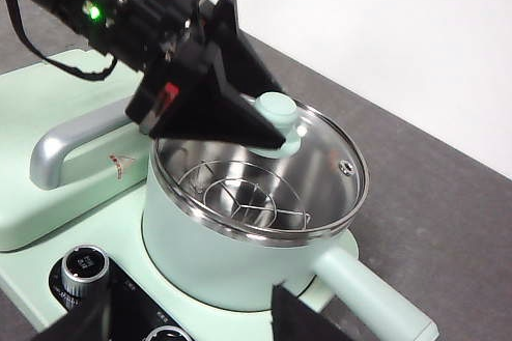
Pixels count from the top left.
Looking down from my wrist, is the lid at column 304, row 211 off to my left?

No

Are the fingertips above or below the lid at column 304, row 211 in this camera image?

Below

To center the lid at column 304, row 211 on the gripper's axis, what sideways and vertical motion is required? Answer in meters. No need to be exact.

0.09 meters right / 0.08 meters down

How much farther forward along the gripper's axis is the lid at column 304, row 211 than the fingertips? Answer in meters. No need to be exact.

0.24 meters

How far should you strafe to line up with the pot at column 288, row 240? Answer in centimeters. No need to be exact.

6 centimeters right

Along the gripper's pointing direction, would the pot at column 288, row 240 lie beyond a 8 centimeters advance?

Yes

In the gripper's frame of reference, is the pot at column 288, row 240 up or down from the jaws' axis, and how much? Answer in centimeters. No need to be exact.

6 centimeters down

